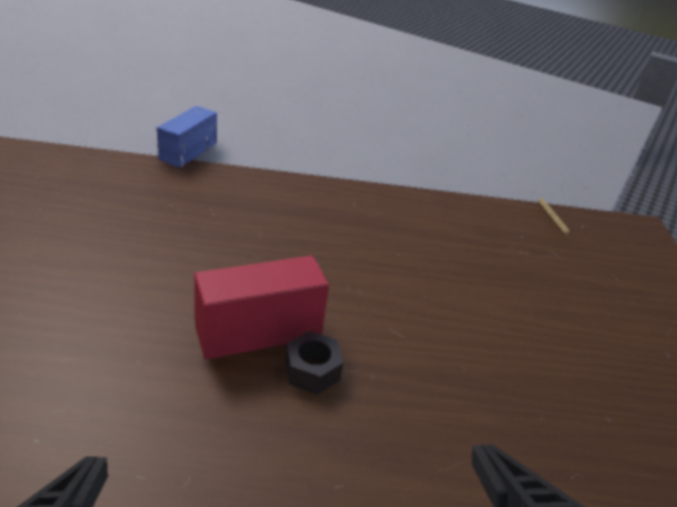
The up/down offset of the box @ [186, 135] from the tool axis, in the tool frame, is 6.1 centimeters up.
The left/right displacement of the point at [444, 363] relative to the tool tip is 10.1 centimeters to the right.
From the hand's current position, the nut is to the right.
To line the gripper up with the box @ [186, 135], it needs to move 9.3 centimeters to the left.
